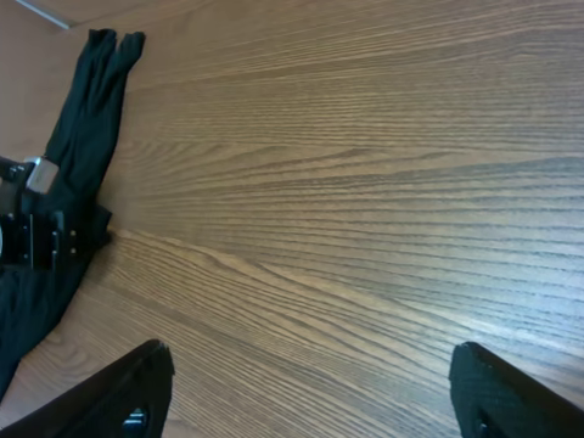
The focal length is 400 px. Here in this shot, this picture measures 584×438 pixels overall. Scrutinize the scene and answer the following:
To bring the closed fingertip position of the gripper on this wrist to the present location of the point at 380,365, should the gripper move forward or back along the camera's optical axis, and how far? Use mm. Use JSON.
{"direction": "forward", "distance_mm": 195}

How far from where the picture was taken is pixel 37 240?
1.485 ft

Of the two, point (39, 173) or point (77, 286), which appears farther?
point (77, 286)

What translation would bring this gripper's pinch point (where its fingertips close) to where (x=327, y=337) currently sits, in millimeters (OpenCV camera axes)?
(25, 62, 225)

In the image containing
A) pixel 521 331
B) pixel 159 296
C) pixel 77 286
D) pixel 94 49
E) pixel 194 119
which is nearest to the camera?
pixel 521 331

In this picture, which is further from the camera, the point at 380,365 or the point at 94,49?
the point at 94,49

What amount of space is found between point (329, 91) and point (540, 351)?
0.933 feet

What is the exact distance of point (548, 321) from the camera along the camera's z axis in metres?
0.237

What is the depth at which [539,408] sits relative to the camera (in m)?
0.059

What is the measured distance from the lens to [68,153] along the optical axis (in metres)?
0.652

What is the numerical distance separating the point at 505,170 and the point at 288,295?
0.662 ft

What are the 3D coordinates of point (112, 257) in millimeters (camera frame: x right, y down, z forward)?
(-233, 50, 524)

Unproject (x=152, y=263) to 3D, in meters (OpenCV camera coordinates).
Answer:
(-0.163, 0.052, 0.473)

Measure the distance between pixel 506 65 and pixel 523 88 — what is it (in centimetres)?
2.5

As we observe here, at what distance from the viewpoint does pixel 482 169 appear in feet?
0.934

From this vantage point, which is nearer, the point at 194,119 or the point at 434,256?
the point at 434,256

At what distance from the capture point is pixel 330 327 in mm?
321

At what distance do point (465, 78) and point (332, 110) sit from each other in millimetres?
123

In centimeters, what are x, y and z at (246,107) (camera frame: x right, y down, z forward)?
(-5.2, -12.8, 45.5)

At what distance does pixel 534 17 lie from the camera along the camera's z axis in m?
0.292

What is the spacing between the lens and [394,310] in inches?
11.59

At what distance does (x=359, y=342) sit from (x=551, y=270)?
0.470 feet

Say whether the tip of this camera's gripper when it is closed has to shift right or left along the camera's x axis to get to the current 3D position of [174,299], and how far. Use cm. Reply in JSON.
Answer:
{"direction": "left", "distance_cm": 13.1}

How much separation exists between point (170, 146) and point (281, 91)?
0.576 feet

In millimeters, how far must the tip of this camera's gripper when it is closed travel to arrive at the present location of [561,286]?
218

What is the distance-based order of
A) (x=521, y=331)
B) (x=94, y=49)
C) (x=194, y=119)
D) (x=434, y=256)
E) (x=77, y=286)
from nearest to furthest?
1. (x=521, y=331)
2. (x=434, y=256)
3. (x=194, y=119)
4. (x=77, y=286)
5. (x=94, y=49)

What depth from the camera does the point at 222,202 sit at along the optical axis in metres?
0.434
